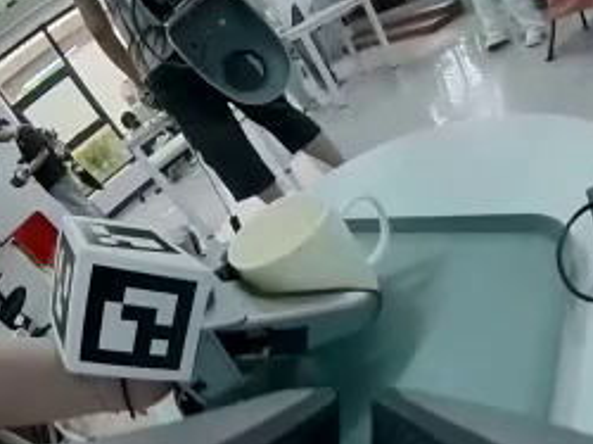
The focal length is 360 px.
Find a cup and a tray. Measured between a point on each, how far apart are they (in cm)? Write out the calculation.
Cup: at (292, 240), depth ≈ 23.1 cm
Tray: at (494, 300), depth ≈ 23.5 cm
Difference in the image plane ≈ 14.4 cm
Depth difference = 23.5 − 23.1 = 0.4 cm
Total distance = √(difference in the image plane² + depth difference²) = √(14.4² + 0.4²) = 14.4 cm
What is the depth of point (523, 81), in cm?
190.2
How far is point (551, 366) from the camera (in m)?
0.182
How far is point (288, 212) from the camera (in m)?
0.259
